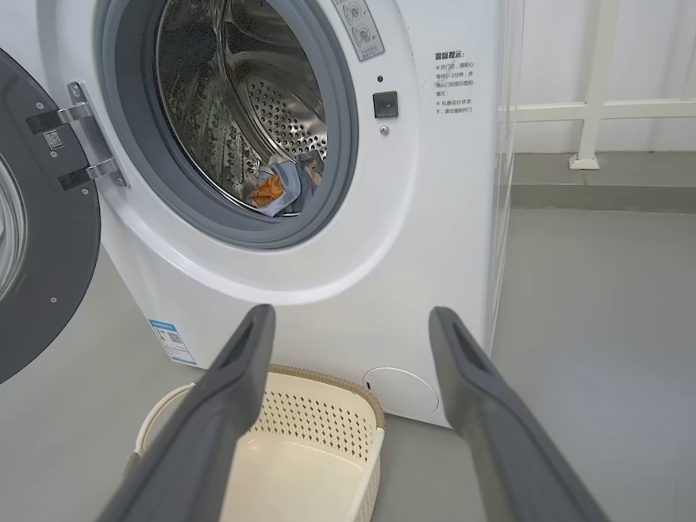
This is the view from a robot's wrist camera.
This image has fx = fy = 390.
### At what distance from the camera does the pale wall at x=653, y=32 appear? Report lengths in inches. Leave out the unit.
33.3

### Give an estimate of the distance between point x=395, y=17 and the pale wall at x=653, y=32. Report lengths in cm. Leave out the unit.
90.7

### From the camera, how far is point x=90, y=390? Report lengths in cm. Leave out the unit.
76.2

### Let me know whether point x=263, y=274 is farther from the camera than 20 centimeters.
Yes

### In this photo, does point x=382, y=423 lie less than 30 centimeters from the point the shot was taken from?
No

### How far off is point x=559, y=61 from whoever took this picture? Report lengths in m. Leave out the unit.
0.933

